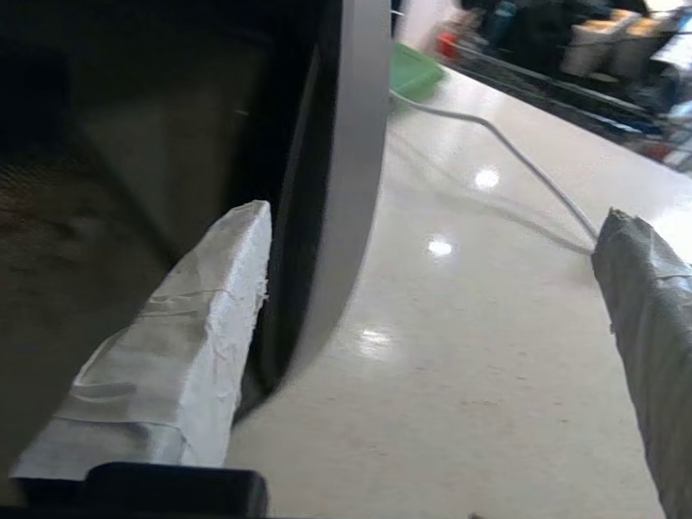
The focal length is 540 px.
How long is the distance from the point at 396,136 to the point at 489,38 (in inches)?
28.52

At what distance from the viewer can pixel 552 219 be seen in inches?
21.73

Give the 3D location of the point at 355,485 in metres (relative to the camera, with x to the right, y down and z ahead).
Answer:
(0.006, 0.129, 0.306)

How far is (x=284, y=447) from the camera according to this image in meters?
0.313

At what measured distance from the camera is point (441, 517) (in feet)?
1.004

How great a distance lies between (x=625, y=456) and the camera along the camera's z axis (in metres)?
0.369

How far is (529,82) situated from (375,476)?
1.073 meters

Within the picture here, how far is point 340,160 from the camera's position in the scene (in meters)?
0.178

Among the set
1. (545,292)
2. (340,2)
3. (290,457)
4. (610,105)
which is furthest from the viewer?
(610,105)

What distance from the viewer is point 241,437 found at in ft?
1.023

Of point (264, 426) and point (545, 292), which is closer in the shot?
point (264, 426)

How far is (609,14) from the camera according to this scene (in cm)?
115.4

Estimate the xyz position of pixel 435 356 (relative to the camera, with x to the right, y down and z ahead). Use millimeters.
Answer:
(66, 71, 392)

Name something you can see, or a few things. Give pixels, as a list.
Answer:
- white cable (543, 177)

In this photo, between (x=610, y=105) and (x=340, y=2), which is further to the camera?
(x=610, y=105)

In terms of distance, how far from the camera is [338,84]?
164 millimetres

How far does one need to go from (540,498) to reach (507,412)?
6.0cm

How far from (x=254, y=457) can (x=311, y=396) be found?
5.3cm
